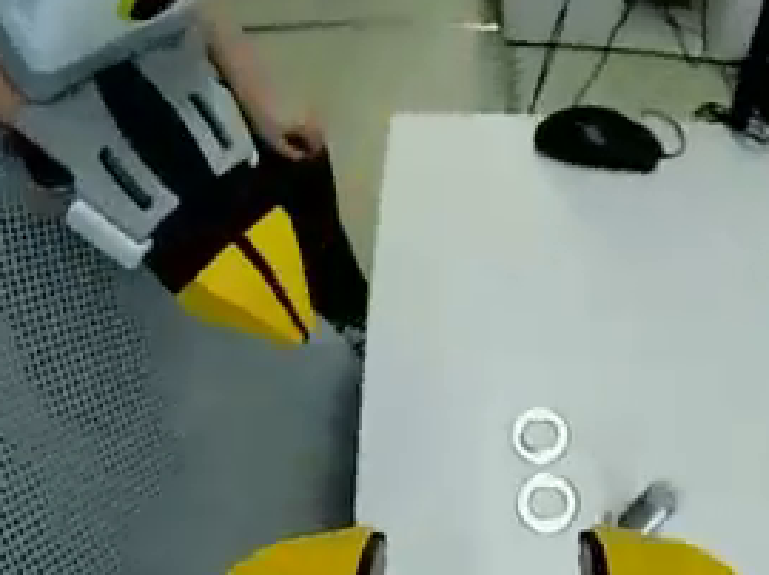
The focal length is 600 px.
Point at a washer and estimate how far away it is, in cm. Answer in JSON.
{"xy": [542, 525], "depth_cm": 32.1}
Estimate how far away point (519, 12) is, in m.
2.333
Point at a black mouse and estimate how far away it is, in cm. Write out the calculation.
Position in the image: (588, 135)
Edges: (538, 128), (659, 146)
Span in the image = √((659 - 538)² + (146 - 128)²) = 122 px
True span ≈ 11.2 cm
Depth = focal length × true span / span in the image = 600 × 11.2 / 122 = 55.1 cm
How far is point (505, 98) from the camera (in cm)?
218.5
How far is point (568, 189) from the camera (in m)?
0.504
